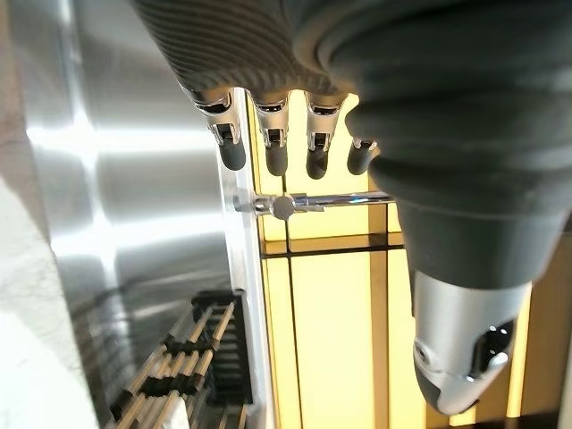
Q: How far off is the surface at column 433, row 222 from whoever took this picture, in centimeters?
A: Estimated at 6.0 centimeters.
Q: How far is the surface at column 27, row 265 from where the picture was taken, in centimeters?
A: The camera is 18.5 centimeters from the surface at column 27, row 265.
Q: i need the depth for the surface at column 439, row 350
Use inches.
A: 2.7 inches, roughly.
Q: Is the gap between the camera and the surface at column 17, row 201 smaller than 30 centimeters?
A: Yes.
